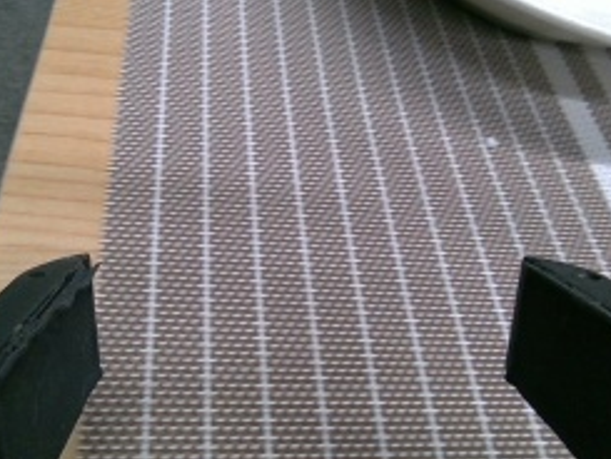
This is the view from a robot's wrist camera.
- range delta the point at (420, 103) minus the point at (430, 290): 1.6 in.
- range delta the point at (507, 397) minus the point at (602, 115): -2.9 in.
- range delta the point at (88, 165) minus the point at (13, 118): -29.8 in.
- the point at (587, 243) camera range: 6.6 in.
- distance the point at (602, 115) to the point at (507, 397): 4.9 in.
